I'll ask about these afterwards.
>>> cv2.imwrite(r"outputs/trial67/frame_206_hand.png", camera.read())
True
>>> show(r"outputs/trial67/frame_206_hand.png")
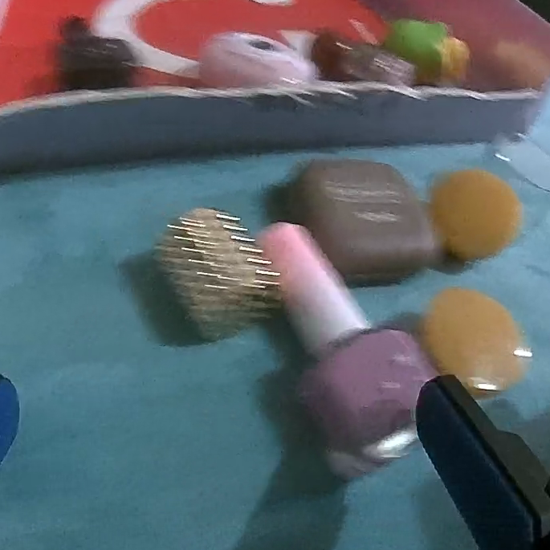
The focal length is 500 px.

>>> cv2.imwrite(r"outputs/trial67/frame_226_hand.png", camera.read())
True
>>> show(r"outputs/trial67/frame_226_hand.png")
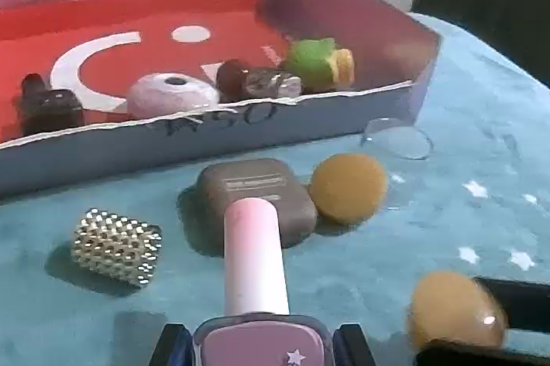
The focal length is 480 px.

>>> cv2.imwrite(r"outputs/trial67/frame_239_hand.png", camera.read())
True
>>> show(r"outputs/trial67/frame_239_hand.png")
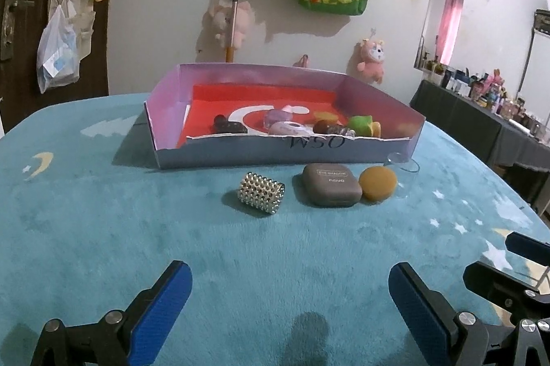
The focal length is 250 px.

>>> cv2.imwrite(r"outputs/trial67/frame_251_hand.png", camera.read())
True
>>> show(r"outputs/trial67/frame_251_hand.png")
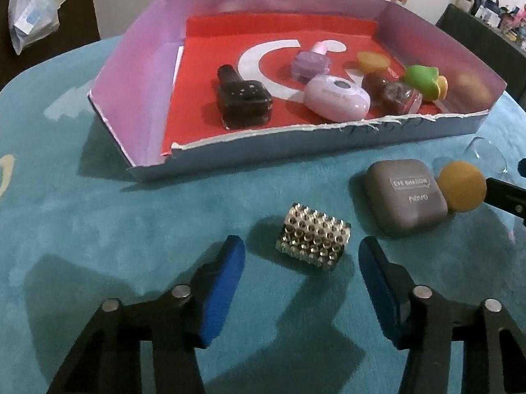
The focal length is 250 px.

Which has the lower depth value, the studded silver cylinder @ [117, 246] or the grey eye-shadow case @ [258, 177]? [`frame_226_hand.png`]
the studded silver cylinder
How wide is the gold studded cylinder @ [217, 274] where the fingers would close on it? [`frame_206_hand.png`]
about 2.7 centimeters
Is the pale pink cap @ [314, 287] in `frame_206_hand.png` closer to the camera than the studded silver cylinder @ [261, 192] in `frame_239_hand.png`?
yes
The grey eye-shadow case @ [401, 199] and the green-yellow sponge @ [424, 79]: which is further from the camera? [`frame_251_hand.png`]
the green-yellow sponge
